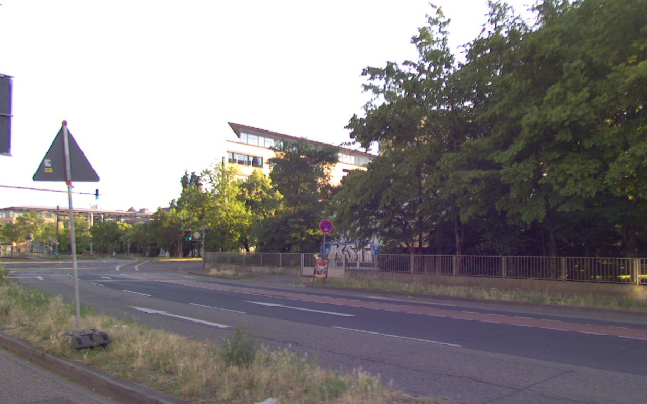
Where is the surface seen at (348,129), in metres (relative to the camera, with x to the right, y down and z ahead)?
(1.04, -2.88, 21.66)

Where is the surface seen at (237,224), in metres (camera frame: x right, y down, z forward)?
(-7.23, 1.86, 44.54)

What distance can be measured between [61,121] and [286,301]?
10038 millimetres

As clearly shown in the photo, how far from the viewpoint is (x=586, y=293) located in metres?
17.5

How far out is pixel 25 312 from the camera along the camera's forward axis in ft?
31.8

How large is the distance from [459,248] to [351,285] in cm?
811

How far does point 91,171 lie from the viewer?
23.9 ft

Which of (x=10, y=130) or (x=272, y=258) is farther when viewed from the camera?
(x=272, y=258)

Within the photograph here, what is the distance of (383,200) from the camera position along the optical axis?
940 inches

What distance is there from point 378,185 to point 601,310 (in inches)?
511

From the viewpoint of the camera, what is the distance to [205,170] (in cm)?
4609

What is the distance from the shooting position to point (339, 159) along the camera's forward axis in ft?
119

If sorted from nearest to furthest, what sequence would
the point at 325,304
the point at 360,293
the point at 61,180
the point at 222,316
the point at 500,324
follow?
the point at 61,180
the point at 500,324
the point at 222,316
the point at 325,304
the point at 360,293

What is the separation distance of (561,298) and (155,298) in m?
12.7

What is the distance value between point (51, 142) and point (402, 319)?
790 centimetres

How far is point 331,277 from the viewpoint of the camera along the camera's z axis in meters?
28.4

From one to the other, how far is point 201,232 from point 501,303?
106 feet

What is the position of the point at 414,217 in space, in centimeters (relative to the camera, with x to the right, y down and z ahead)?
(421, 72, 2370)

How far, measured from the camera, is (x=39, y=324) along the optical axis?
8743 mm

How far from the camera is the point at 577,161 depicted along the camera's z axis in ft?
48.7

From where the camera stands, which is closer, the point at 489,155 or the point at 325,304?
the point at 325,304

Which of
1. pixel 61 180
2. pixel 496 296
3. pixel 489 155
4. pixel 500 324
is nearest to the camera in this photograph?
pixel 61 180

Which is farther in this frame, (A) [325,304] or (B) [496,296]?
(B) [496,296]
